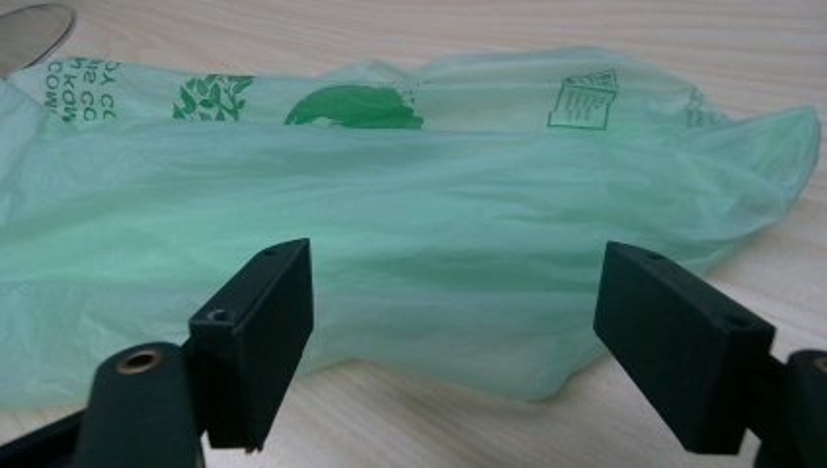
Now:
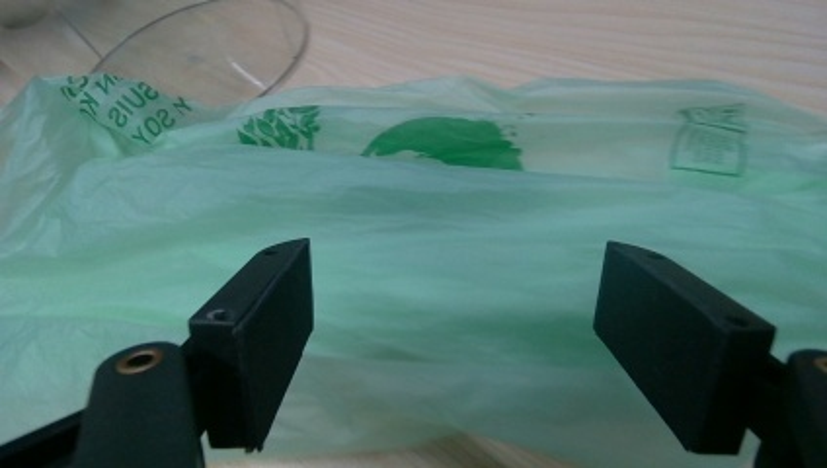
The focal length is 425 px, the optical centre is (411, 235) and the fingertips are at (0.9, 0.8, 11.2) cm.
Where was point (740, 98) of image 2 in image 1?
[616, 64]
